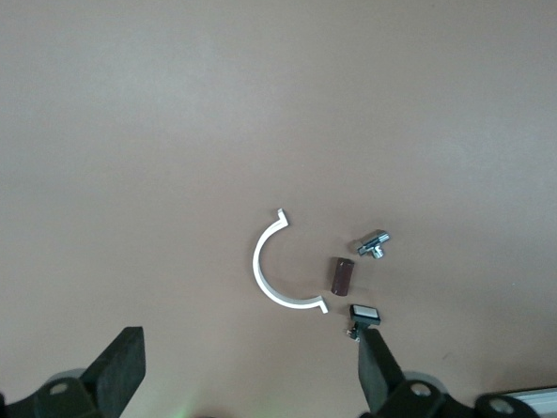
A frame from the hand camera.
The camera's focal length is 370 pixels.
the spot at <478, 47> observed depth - 58 centimetres
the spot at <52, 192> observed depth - 64 centimetres
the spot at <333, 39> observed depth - 58 centimetres
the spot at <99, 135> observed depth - 62 centimetres
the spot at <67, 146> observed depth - 63 centimetres
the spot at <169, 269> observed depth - 66 centimetres
